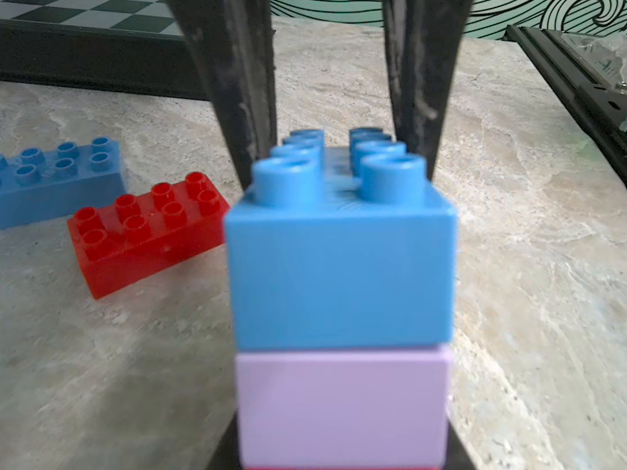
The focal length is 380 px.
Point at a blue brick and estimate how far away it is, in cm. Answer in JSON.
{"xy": [36, 187], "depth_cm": 18.3}
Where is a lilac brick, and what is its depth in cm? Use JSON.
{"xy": [343, 410], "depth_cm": 5.7}
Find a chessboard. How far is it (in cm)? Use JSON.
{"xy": [97, 1], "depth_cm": 35.0}
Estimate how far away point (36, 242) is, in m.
0.18
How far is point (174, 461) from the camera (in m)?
0.12
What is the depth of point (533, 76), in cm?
39.2
